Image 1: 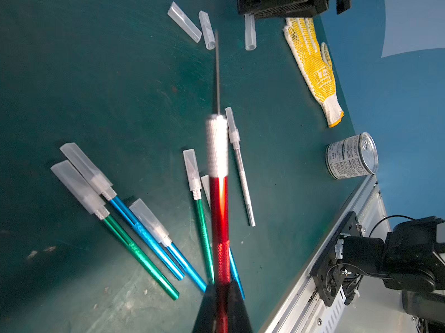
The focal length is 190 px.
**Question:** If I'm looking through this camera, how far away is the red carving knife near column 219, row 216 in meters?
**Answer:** 0.076 m

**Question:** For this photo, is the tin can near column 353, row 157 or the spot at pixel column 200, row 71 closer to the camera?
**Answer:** the spot at pixel column 200, row 71

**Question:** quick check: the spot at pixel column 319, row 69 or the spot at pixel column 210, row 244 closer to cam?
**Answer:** the spot at pixel column 210, row 244

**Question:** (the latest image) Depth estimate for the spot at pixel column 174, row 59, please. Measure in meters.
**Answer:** 0.204 m

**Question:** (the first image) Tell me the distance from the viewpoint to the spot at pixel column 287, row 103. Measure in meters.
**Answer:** 0.318 m

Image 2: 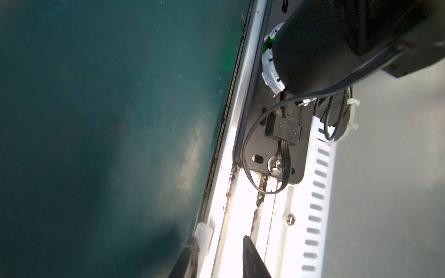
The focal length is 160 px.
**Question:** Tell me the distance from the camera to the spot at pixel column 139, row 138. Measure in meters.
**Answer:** 0.106 m

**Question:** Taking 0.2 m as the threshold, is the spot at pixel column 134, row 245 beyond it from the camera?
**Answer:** no

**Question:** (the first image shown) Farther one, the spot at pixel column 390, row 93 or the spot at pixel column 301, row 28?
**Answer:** the spot at pixel column 390, row 93

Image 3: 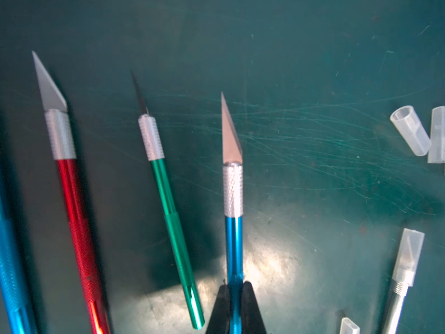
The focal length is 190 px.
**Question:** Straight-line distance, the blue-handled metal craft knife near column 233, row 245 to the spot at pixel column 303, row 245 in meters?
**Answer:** 0.063 m

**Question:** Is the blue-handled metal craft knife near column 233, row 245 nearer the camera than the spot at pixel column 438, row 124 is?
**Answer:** yes

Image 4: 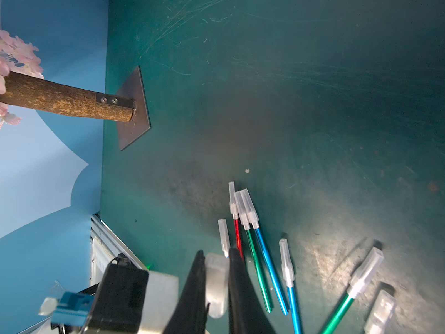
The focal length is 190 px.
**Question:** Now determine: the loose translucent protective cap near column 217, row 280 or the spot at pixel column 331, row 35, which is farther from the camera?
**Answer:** the spot at pixel column 331, row 35

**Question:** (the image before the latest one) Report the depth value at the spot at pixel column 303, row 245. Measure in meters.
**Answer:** 0.120 m

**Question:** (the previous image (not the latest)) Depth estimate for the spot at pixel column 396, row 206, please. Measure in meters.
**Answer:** 0.133 m

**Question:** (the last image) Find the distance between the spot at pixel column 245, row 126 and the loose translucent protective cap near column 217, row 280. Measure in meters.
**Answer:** 0.194 m

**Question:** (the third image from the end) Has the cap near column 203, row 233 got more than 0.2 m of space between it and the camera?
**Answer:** no

